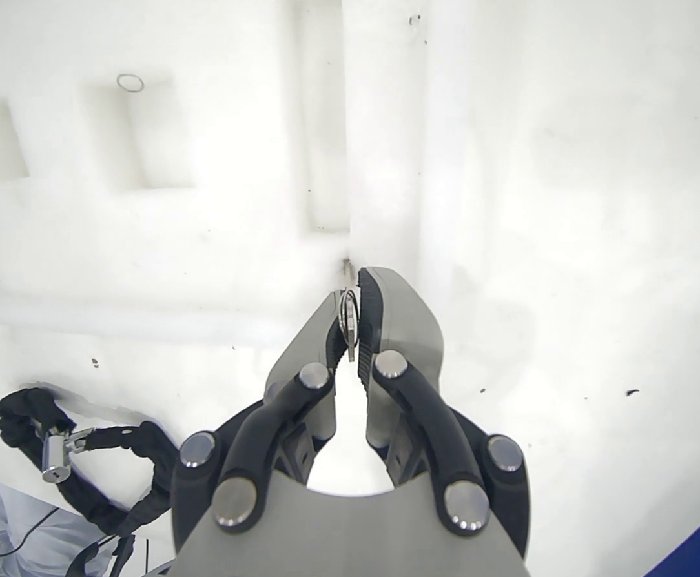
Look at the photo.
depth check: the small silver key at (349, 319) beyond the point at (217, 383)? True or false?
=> false
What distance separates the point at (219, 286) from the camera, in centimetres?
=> 16.4 centimetres
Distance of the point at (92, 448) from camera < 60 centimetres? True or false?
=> true
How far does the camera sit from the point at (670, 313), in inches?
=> 6.3 inches
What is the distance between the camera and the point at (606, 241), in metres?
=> 0.151 metres
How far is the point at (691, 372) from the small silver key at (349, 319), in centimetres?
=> 22.9 centimetres
